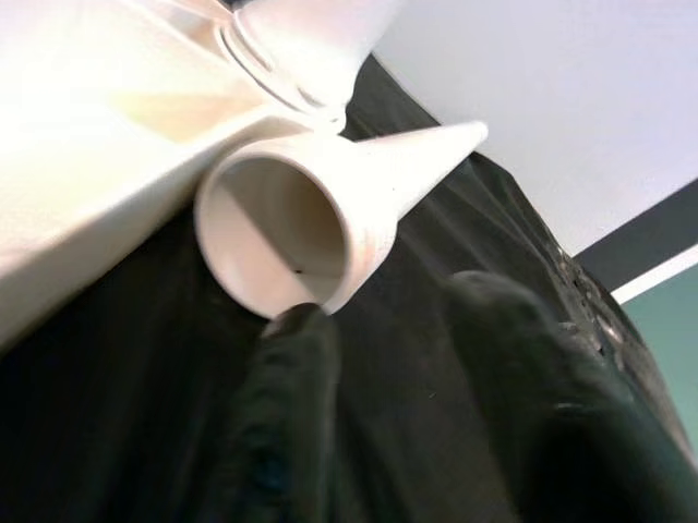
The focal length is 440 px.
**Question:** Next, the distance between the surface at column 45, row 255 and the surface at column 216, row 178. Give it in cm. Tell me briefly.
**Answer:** 4.4 cm

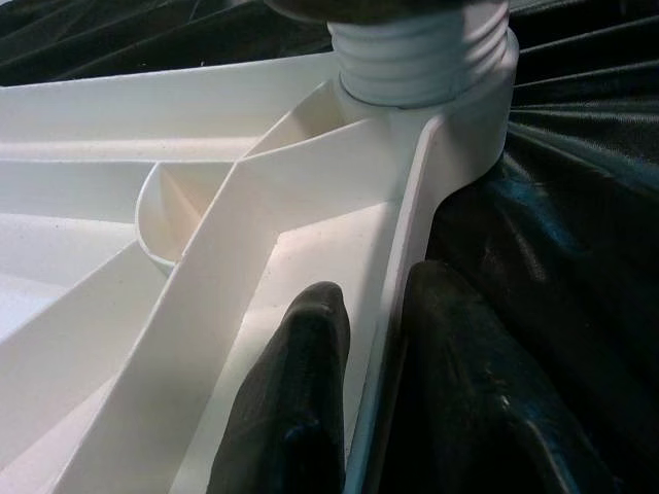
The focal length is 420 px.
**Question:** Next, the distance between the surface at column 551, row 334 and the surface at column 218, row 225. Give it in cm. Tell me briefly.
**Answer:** 9.9 cm

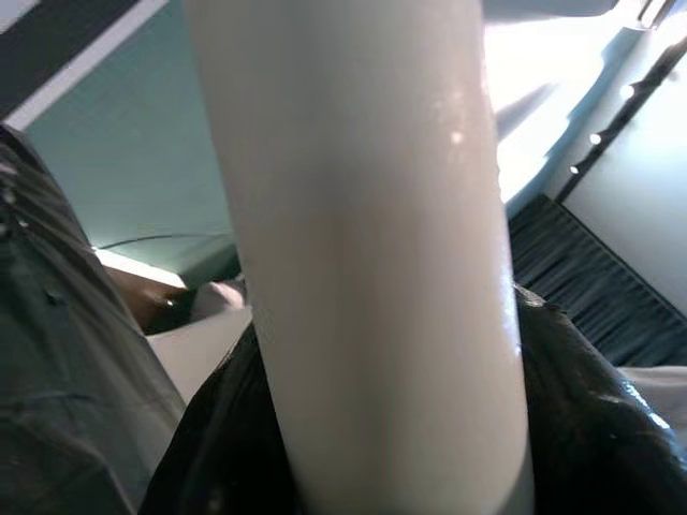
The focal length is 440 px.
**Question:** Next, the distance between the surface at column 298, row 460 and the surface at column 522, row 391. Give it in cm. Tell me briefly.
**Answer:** 3.3 cm

